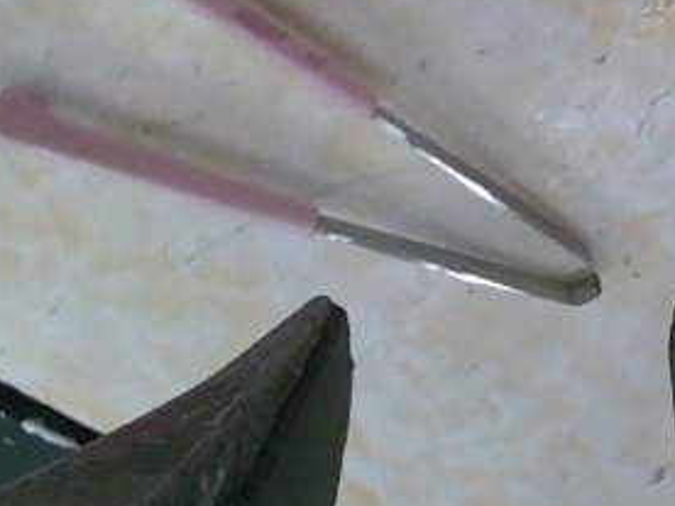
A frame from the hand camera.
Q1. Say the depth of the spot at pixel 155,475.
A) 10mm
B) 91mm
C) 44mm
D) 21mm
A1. B

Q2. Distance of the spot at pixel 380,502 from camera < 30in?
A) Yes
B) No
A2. A

